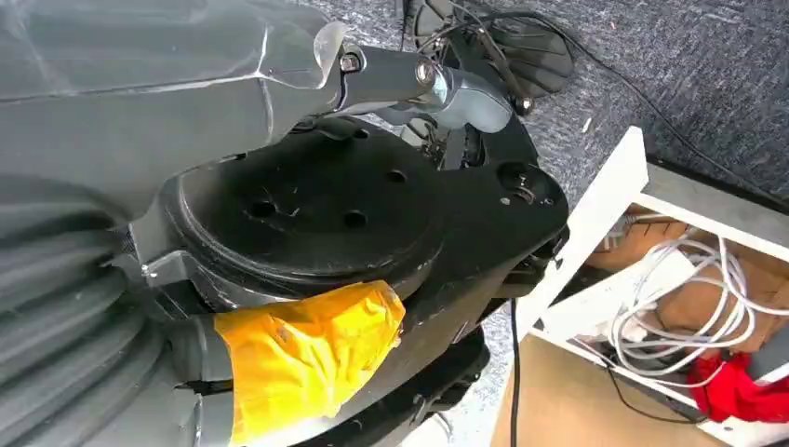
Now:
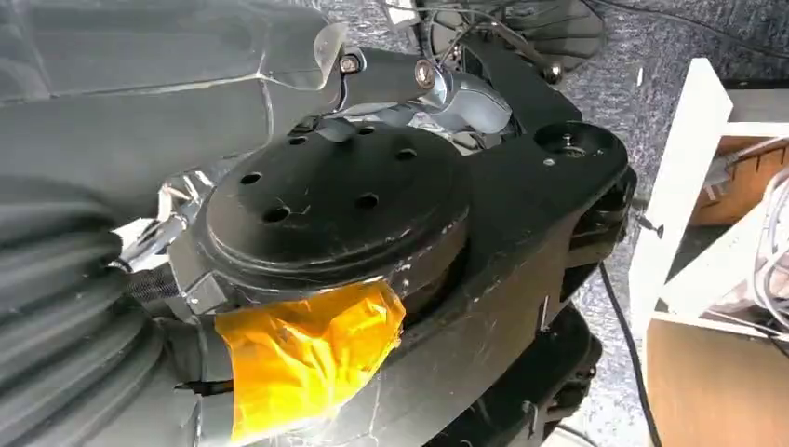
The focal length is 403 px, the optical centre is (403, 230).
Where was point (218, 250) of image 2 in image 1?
[189, 231]
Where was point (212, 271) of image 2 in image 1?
[181, 250]
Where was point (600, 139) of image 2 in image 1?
[549, 189]
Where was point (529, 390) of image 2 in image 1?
[420, 384]
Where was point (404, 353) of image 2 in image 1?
hidden
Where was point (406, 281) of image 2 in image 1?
hidden
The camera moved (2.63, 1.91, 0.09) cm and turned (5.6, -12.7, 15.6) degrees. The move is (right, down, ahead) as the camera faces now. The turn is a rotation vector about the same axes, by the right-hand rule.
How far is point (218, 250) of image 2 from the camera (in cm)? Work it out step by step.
In image 1: (189, 231)
Lens distortion: small
Without the rotation = (189, 231) rotated by (-5.6, 12.7, -15.6) degrees = (303, 310)
Shift in x = 303 - 218 = 85 px
Pixels from centre = 303 - 403 = -100 px
Depth = (focal length × move right - pixels from centre × move ahead) / shift = (403 × 2.63 - (-100) × 0.09) / 85 = (1059.89 - (-9)) / 85 = 1068.89 / 85 = 12.6 cm
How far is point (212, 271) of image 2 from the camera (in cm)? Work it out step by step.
In image 1: (181, 250)
Lens distortion: small
Without the rotation = (181, 250) rotated by (-5.6, 12.7, -15.6) degrees = (300, 330)
Shift in x = 300 - 212 = 88 px
Pixels from centre = 300 - 403 = -103 px
Depth = (focal length × move right - pixels from centre × move ahead) / shift = (403 × 2.63 - (-103) × 0.09) / 88 = (1059.89 - (-9.27)) / 88 = 1069.16 / 88 = 12.1 cm
